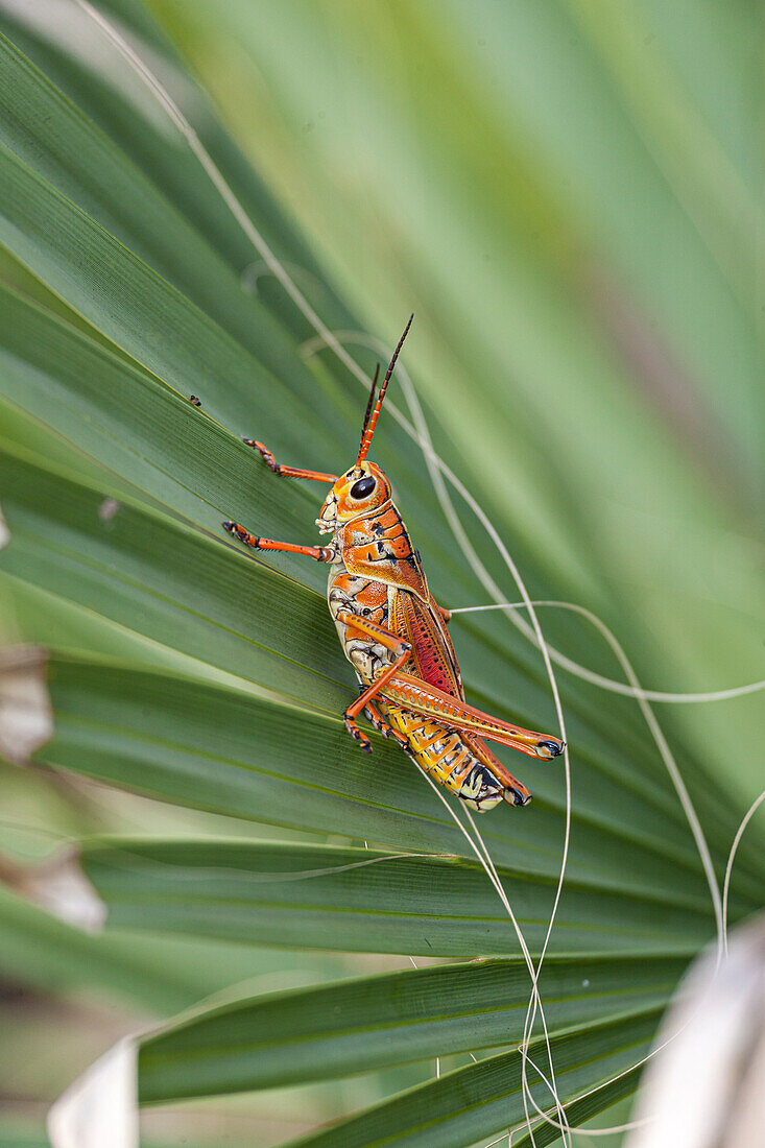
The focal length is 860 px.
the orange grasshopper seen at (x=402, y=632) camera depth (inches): 5.5
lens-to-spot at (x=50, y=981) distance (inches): 5.5
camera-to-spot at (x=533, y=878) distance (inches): 5.8
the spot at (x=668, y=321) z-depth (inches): 7.1
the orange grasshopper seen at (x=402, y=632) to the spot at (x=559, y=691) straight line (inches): 1.7
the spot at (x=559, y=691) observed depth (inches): 6.6
